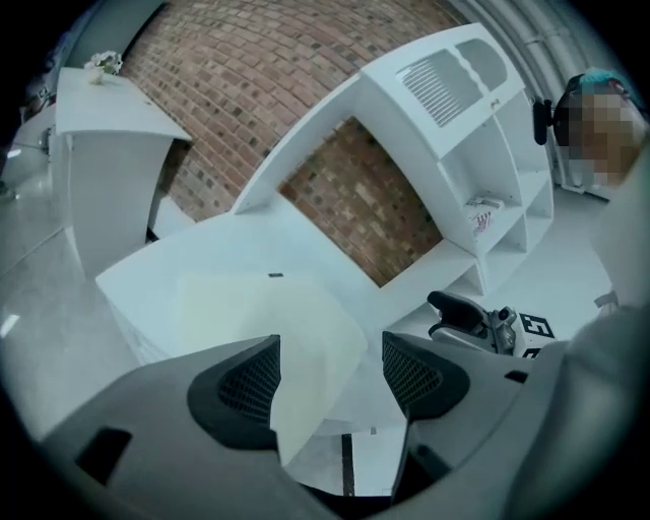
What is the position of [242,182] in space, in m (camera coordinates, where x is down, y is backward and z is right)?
(-0.359, -0.615, -0.409)

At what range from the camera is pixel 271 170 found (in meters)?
0.38

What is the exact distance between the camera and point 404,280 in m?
0.70

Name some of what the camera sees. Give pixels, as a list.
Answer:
- brick wall [254, 81]

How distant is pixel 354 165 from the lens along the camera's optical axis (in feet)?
1.94

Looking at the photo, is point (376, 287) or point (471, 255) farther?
point (376, 287)

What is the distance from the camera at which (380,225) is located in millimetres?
711

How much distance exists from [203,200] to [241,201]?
513mm

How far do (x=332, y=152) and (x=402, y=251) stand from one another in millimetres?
587

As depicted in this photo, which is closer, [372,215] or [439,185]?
[439,185]

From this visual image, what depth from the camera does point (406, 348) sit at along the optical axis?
0.07m

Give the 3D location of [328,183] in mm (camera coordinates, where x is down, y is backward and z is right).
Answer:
(-331, -627, -7)

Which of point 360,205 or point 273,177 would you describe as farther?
point 360,205

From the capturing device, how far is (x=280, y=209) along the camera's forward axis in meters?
0.60

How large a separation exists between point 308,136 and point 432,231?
71.9 centimetres

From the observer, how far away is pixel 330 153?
1.869ft

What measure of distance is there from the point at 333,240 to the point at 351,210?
166 mm

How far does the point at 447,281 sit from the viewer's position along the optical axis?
51.5 cm
